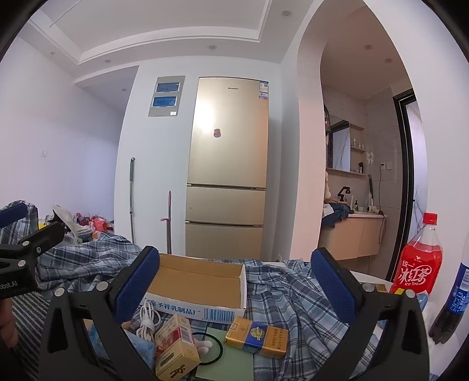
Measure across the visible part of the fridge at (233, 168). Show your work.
Physical size ≈ 51.6 cm
Edge pixels: (188, 166), (266, 171)
Size in pixels = √((266 - 188)² + (171 - 166)²) = 78 px
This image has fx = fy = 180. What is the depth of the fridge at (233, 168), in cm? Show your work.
Distance = focal length × physical size / size in pixels = 180 × 51.6 / 78 = 119.1 cm
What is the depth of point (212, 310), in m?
0.24
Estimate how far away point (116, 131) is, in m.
3.00
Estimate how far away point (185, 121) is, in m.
1.64
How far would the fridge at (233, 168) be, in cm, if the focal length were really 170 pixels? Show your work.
Distance = focal length × physical size / size in pixels = 170 × 51.6 / 78 = 112.5 cm
